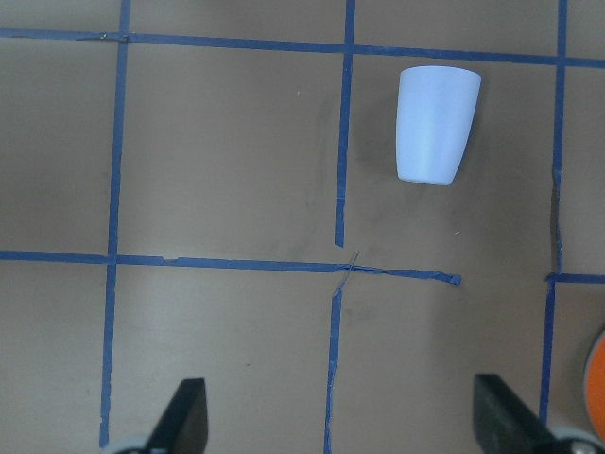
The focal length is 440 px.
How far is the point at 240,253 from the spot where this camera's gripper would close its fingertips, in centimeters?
33.1

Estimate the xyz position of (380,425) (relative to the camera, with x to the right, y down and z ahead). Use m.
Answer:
(0.084, 0.219, 0.486)

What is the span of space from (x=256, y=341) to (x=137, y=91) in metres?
0.301

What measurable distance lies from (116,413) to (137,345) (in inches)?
3.10

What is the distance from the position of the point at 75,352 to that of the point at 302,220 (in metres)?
0.286

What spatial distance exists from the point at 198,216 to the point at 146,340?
146 mm

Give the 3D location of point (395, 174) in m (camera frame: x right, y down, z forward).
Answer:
(0.100, -0.058, 0.484)

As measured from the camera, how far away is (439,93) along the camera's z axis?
1.354 ft

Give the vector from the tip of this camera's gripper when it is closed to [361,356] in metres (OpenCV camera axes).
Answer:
(0.051, 0.085, 0.324)

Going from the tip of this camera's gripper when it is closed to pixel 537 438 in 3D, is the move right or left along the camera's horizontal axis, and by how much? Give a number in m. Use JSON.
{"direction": "right", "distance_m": 0.046}

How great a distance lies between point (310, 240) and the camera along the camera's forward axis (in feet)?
1.580

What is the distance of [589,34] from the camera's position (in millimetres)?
485

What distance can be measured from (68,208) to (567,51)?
57.4 cm

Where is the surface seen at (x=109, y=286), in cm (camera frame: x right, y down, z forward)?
(-21.2, 6.4, 47.7)

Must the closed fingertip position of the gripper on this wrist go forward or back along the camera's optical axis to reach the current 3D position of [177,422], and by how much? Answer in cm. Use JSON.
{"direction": "back", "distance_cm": 4.3}

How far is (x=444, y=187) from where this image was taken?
485 millimetres

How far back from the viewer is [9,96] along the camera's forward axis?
0.470 meters

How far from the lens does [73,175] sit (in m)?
0.474

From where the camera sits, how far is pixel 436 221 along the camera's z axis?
1.591 ft

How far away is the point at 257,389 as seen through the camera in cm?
48.3

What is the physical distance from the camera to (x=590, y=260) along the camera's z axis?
1.604ft

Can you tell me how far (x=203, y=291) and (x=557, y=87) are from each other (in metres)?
0.451
